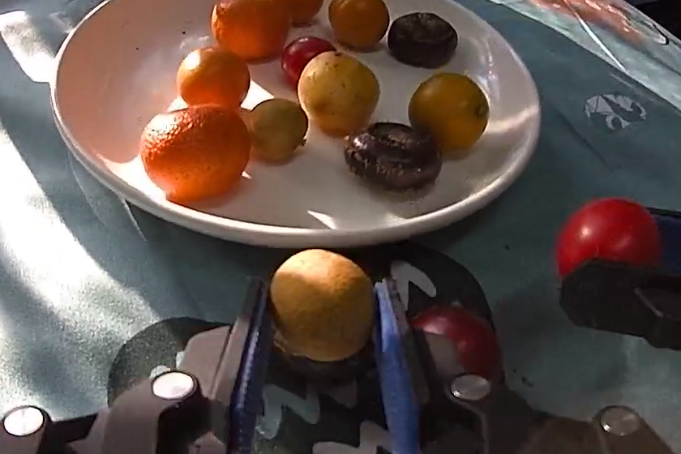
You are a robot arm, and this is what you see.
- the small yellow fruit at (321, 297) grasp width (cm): 2.4
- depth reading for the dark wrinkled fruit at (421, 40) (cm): 29.1
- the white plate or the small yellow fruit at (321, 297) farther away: white plate
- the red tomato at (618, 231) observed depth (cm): 10.9
